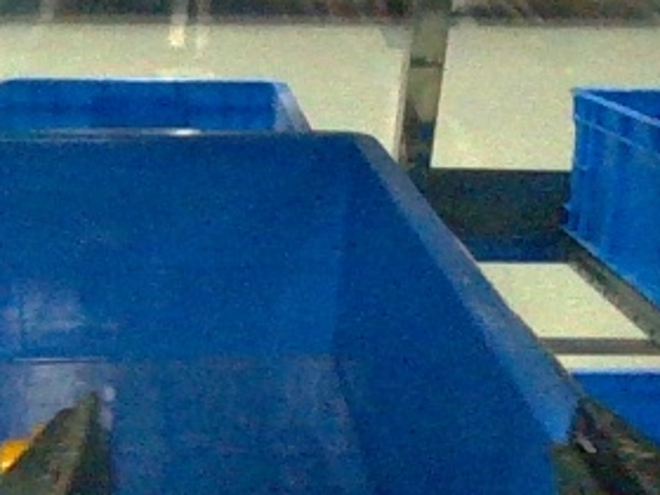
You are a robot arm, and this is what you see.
1. Compare pixel [439, 265] with pixel [361, 427]: which one is closer to the camera?
Pretty sure it's pixel [439, 265].
2. closer to camera: pixel [227, 401] or pixel [55, 434]?
Pixel [55, 434] is in front.
3. What is the distance between the camera and pixel [20, 109]? Answer in centimeters.
Approximately 100.3 centimetres.
4. Camera distance of pixel [335, 449]? Answer in centimeters.
Close to 58.7 centimetres.
5. Need depth of pixel [317, 449] from the camera. Answer in centimeters.
That's 58.6 centimetres.
